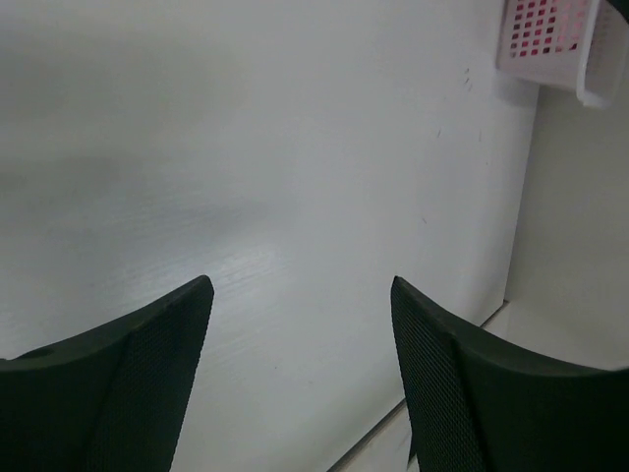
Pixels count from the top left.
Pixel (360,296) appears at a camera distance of 38 cm.
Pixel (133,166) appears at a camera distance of 19 cm.
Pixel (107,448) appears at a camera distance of 8 cm.
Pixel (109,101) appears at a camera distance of 18 cm.
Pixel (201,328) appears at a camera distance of 13 cm.
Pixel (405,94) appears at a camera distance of 36 cm.
